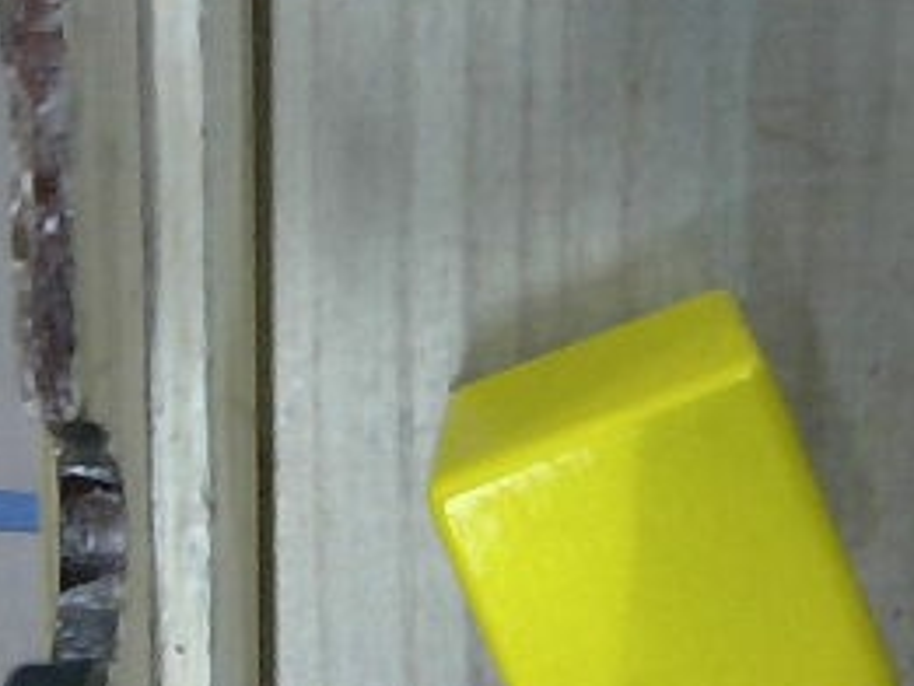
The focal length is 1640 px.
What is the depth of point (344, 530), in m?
0.263
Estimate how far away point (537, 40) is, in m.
0.249
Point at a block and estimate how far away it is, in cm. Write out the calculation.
Location: (656, 579)
Edge pixels: (479, 624), (817, 488)
Span in the image = √((817 − 479)² + (624 − 488)²) = 364 px
Actual span ≈ 4.8 cm
Depth = focal length × actual span ÷ span in the image = 1640 × 4.8 ÷ 364 = 21.6 cm
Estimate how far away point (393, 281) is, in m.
0.256
